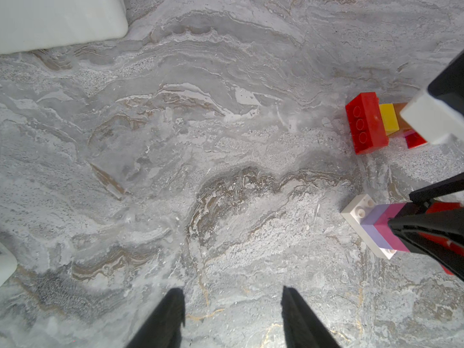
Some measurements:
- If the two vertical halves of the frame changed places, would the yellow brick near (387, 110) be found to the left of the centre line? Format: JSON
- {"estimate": "yes"}
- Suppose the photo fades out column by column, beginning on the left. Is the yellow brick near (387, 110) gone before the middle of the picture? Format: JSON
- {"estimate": "no"}
